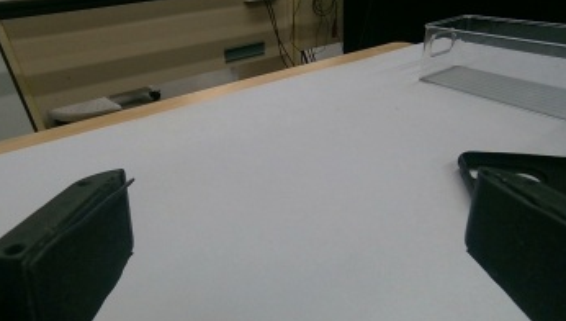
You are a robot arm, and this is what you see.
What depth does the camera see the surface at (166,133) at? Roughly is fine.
Looks like 39 centimeters.
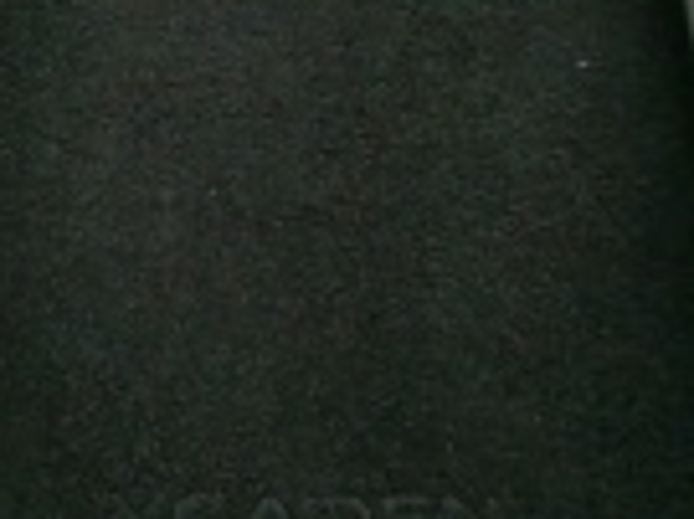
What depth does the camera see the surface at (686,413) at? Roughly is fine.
Looks like 9 centimeters.
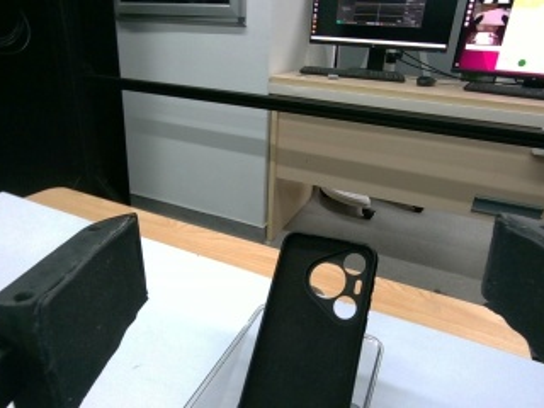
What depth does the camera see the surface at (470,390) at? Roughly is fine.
Looks like 31 centimeters.
